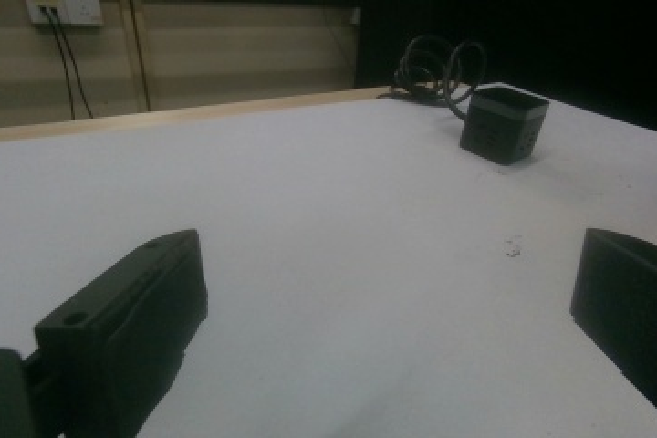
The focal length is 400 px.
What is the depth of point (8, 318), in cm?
17.7
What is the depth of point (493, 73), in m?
1.023
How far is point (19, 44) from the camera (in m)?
1.089
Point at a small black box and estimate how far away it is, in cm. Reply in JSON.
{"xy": [506, 114], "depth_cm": 36.4}
